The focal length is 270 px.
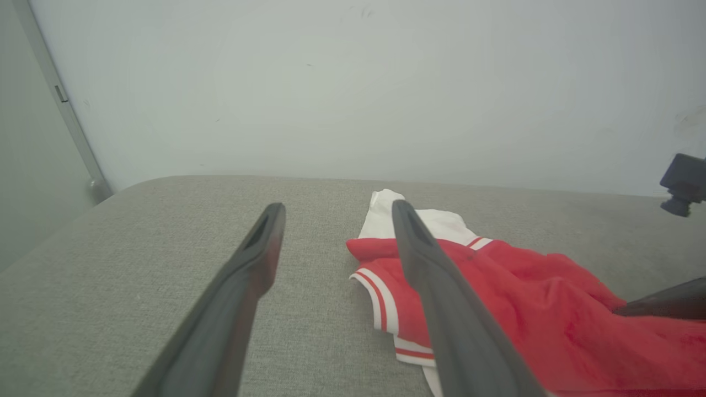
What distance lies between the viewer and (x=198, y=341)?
56mm

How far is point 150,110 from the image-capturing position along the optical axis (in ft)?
1.887

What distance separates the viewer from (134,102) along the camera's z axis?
0.567m

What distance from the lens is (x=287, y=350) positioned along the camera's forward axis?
0.196 m

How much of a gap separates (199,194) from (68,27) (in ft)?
1.593

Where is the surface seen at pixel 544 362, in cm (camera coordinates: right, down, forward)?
(11.6, 10.3, 15.6)

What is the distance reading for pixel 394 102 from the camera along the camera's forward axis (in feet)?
1.799

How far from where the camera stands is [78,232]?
12.38 inches

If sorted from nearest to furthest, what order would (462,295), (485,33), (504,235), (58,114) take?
(462,295) → (504,235) → (485,33) → (58,114)

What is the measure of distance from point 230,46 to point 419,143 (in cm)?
42.5

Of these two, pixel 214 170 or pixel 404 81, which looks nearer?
pixel 404 81

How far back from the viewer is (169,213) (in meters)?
0.344

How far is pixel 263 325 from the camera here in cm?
21.2

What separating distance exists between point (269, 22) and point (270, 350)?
1.714ft

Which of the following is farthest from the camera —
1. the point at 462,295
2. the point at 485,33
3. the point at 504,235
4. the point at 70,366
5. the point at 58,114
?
the point at 58,114

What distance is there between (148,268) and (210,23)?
0.454 meters

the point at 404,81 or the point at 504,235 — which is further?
the point at 404,81

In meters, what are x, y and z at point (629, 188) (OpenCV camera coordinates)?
(0.676, -0.005, 0.624)

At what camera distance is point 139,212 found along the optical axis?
349mm

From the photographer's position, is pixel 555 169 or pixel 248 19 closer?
pixel 248 19

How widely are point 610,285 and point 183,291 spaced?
0.404 m

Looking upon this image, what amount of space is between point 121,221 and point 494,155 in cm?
67.4

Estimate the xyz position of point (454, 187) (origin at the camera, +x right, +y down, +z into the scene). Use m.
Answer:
(0.165, -0.005, 0.429)
